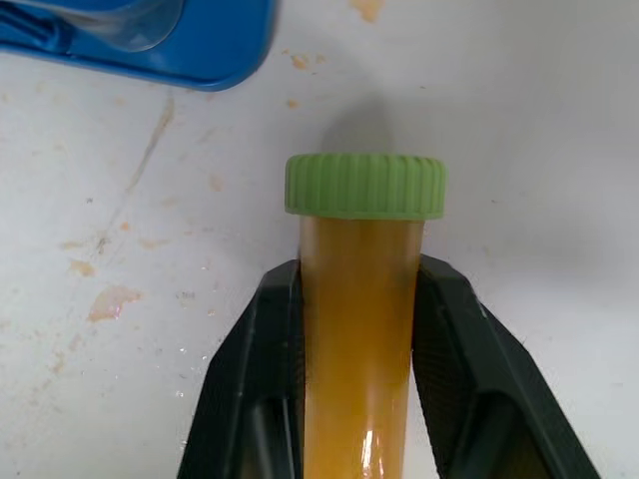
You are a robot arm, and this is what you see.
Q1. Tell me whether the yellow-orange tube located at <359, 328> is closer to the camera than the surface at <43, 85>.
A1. yes

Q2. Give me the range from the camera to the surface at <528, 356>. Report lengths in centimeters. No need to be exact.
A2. The depth is 6 cm.

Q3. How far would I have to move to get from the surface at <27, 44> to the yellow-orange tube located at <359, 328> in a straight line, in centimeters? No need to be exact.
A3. Straight line: 11 cm.

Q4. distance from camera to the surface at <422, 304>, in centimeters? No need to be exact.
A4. 8 cm, roughly.

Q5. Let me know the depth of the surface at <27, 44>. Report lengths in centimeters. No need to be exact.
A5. Estimated at 10 cm.

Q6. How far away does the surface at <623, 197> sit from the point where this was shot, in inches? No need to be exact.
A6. Its depth is about 4 in.

